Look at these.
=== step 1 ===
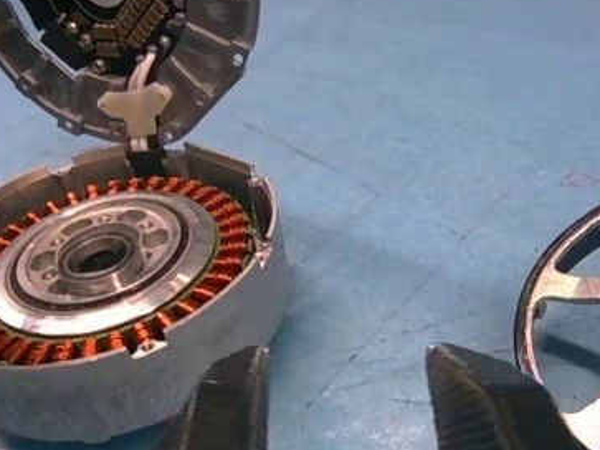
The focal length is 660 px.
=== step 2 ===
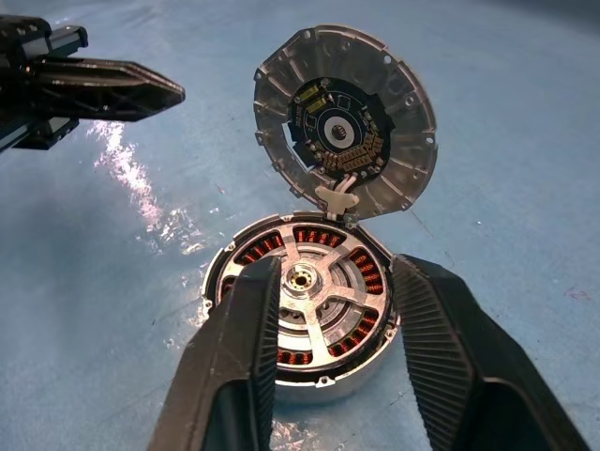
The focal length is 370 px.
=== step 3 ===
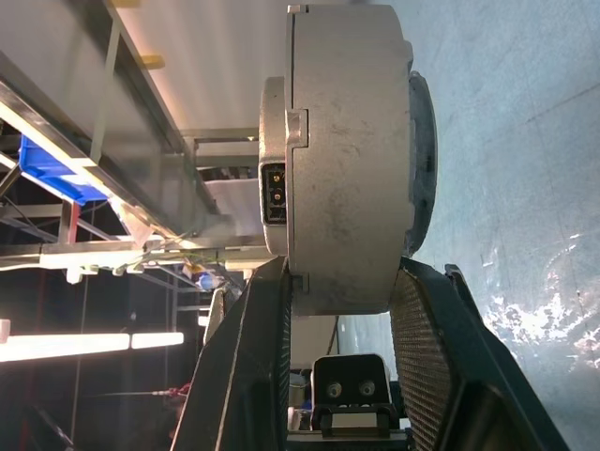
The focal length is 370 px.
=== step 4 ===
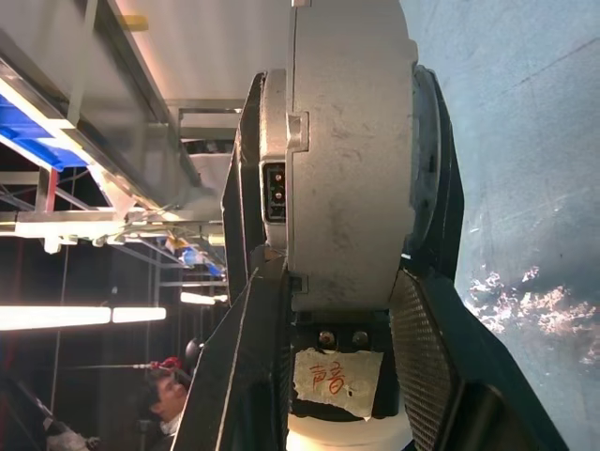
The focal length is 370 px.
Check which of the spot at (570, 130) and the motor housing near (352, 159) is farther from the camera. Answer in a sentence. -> Between the motor housing near (352, 159) and the spot at (570, 130), the one that lies farther from the camera is the spot at (570, 130).
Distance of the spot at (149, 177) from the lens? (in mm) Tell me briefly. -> The spot at (149, 177) lies at roughly 852mm from the camera.
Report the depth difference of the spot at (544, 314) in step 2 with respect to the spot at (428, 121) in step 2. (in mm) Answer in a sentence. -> Taking the spot at (428, 121) in step 2 as the reference, the spot at (544, 314) in step 2 is farther away by 53mm.
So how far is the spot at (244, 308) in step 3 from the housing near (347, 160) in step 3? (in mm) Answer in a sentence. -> Measured point to point, the spot at (244, 308) in step 3 and the housing near (347, 160) in step 3 are 37mm apart.
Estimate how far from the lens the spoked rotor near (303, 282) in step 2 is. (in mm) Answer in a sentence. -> The image puts the spoked rotor near (303, 282) in step 2 at a depth of 184mm.
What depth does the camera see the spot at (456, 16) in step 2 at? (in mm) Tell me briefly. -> The spot at (456, 16) in step 2 sits 434mm from the camera.
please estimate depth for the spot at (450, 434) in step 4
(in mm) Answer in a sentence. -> The image puts the spot at (450, 434) in step 4 at a depth of 62mm.
